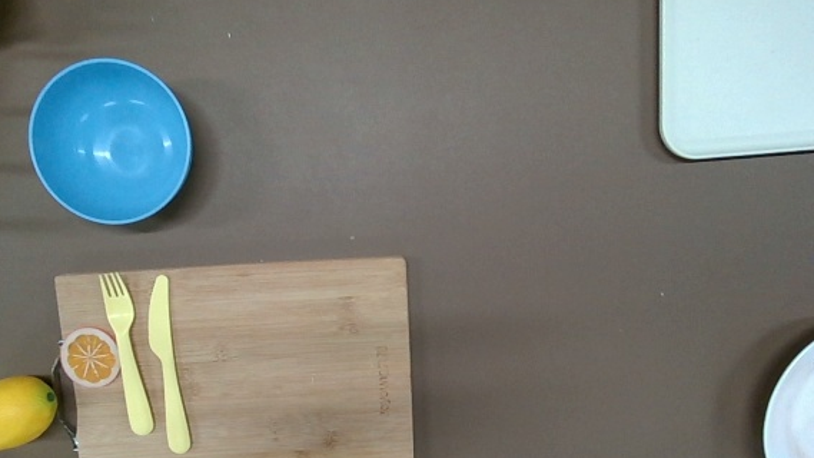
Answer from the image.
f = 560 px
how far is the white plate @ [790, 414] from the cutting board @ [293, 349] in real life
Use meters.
Estimated: 0.504 m.
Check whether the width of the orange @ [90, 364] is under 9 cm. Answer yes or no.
yes
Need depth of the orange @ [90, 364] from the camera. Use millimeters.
Its depth is about 525 mm.
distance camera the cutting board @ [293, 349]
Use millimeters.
Roughly 530 mm from the viewpoint.
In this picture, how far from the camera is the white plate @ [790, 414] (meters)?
Roughly 0.556 m from the viewpoint.
